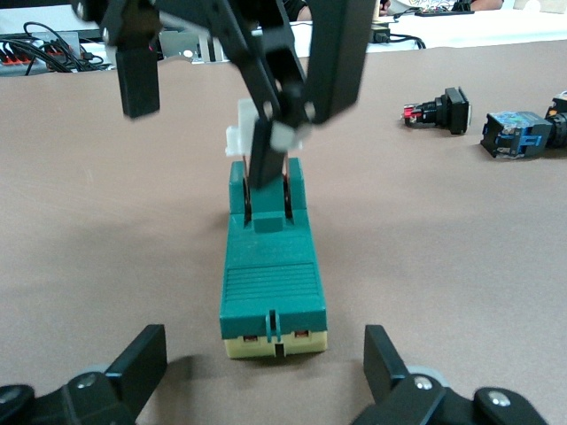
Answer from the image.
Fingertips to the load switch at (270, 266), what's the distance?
The gap is 4.1 centimetres.
